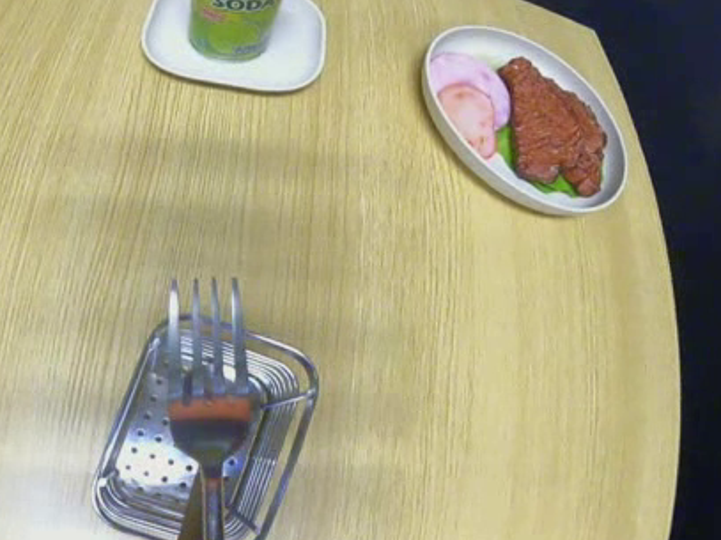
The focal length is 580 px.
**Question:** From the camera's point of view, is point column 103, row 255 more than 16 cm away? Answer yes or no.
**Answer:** Yes.

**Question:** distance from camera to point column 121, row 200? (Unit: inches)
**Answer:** Around 13.1 in.

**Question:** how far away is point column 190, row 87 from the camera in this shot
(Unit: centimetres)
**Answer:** Around 38.2 cm.

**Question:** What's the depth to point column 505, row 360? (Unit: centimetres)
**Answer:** 37.6 cm or so.

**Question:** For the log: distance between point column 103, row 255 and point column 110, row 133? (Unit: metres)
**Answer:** 0.102 m or so.

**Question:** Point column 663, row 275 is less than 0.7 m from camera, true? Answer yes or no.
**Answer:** Yes.

